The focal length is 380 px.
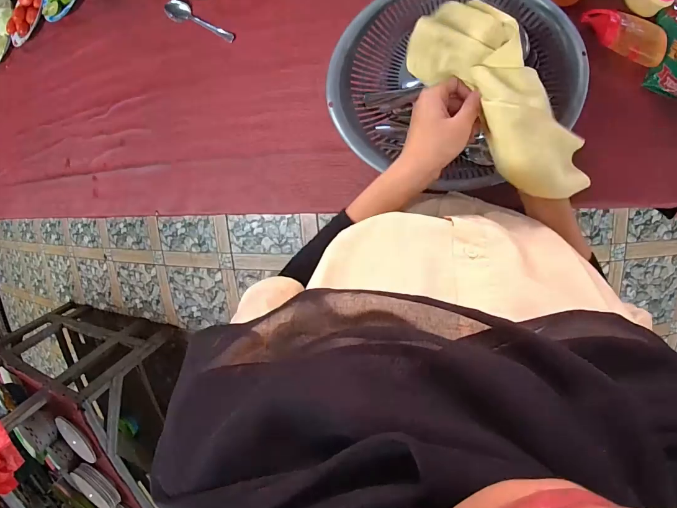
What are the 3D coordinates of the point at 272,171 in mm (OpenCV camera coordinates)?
(-117, -140, 650)

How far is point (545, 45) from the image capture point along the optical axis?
408mm

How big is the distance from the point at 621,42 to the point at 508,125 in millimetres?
311

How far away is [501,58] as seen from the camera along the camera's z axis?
0.997ft

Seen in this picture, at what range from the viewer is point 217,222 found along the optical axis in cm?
158.4

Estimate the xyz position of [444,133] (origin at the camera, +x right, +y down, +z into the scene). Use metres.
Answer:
(0.097, -0.111, 0.330)

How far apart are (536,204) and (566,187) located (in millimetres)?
38

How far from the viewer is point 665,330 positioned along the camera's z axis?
1.249 meters

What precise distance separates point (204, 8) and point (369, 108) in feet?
1.233

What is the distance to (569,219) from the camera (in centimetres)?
32.8

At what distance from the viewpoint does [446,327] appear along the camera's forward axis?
202 millimetres

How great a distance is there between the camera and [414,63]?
1.200 feet

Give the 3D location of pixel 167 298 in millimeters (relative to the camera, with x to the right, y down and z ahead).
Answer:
(-886, 247, 1823)

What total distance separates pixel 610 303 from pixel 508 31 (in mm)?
262

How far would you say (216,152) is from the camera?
63.7 centimetres

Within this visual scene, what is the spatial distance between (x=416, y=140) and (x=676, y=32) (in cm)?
51.3

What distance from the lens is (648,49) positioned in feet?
1.184
